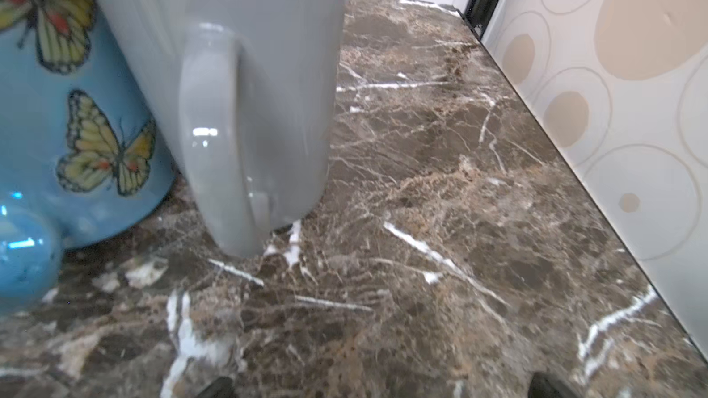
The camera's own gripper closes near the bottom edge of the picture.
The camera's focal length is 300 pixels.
- left or right for the blue mug seen at [40, 107]
Return JSON.
- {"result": "left"}
- How much more forward travel do the fingers need to be level with the blue mug seen at [40, 107], in cm? Return JSON.
- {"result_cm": 3.7}
- What is the up/down distance the TCP must travel in the tool frame to align with the blue mug seen at [40, 107], in cm? Return JSON. Count up as positive.
- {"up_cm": 7.5}
